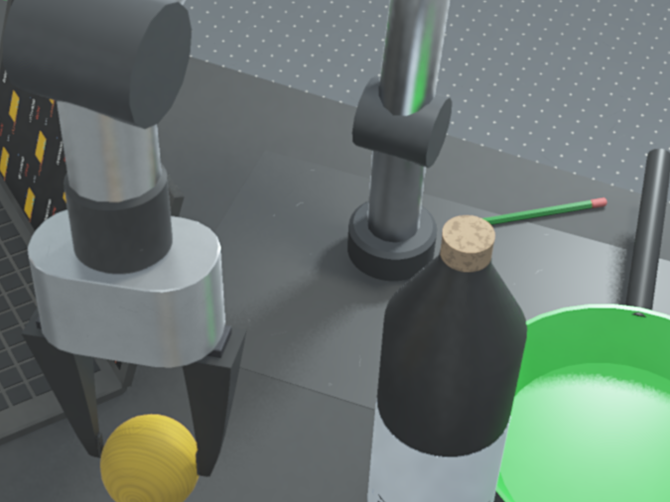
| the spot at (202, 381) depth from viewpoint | 72.2 cm |
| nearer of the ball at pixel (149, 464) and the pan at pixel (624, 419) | The ball |
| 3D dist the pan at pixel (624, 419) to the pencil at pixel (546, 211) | 23.2 cm |
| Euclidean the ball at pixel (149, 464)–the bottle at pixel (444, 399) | 18.3 cm |
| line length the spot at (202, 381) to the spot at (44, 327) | 8.6 cm |
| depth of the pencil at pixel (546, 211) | 124.3 cm |
